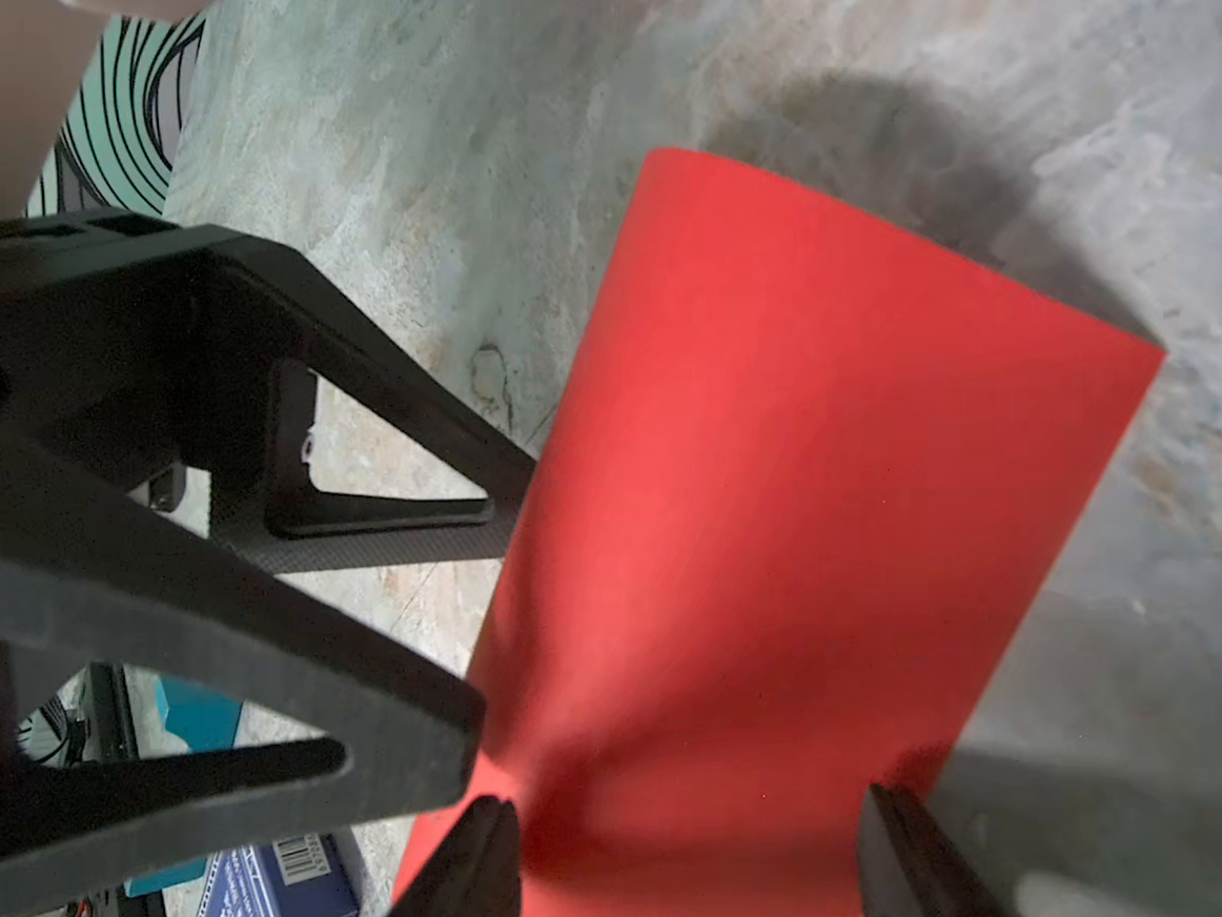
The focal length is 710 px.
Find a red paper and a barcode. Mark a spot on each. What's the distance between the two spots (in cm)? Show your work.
Red paper: pixel (675, 728), depth ~ 9.3 cm
Barcode: pixel (304, 859), depth ~ 20.2 cm
Gap in the image plane ~ 13.1 cm
Depth gap = 20.2 - 9.3 = 10.9 cm
Total distance = sqrt(gap in the image plane**2 + depth gap**2) = sqrt(13.1**2 + 10.9**2) = 17.0 cm
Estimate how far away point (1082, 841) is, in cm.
8.3
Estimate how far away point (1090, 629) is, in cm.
8.4
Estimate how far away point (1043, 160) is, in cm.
9.3
